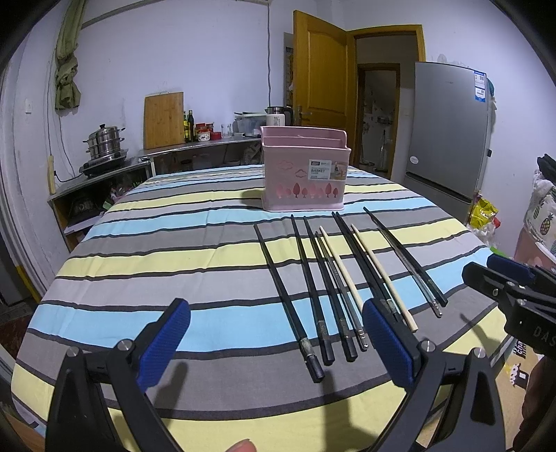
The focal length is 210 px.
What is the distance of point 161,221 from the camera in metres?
0.319

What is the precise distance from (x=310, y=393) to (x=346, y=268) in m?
0.144

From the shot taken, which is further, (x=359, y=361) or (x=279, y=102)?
(x=279, y=102)

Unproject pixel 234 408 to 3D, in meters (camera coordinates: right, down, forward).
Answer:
(-0.027, 0.111, 0.107)

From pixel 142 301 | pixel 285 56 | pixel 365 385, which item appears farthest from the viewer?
pixel 285 56

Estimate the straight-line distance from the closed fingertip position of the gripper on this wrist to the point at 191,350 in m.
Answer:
0.086

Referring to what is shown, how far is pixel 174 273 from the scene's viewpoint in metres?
0.220

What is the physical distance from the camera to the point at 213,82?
1358 millimetres

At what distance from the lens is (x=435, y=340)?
138mm

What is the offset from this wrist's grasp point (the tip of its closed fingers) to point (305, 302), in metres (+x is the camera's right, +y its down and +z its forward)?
(0.028, 0.024, 0.060)

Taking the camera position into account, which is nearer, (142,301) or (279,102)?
(142,301)

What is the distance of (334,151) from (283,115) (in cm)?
130.4

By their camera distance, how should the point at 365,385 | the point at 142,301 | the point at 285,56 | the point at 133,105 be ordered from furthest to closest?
the point at 285,56, the point at 133,105, the point at 142,301, the point at 365,385

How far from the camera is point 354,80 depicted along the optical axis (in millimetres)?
1641

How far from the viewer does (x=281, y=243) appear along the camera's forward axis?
271 millimetres

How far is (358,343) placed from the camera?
5.91 inches

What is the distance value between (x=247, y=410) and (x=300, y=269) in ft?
0.502

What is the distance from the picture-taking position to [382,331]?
7.9cm

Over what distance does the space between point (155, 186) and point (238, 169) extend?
0.878ft

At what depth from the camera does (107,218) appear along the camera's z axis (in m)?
0.332

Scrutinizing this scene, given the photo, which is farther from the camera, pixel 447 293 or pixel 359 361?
pixel 447 293

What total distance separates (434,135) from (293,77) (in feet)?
3.818

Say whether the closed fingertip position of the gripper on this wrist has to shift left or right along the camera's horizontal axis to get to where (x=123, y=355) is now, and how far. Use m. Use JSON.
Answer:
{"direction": "left", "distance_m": 0.054}

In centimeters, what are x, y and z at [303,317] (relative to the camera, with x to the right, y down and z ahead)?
(2.4, 6.8, 17.6)

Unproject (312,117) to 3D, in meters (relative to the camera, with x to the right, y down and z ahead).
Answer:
(0.322, -1.053, 1.617)

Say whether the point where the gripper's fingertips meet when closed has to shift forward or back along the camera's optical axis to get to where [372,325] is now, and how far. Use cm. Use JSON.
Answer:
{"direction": "back", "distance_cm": 4.1}

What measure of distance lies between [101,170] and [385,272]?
1405 mm
